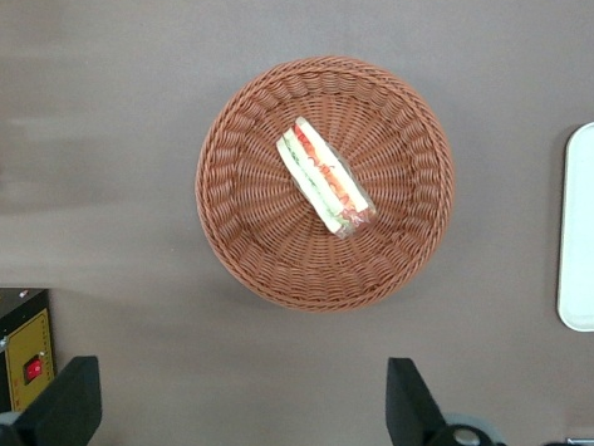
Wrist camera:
Give the pixel coordinates of the round reddish-brown basket. Answer: 225,177
From the wrist cam's point of view, where is the sandwich @ 324,177 relative to the gripper's aim, horizontally and vertically in m? Use a full sentence. Answer: In its own frame, the gripper should go toward the sandwich @ 324,177 by 0.057 m right and 0.026 m up.
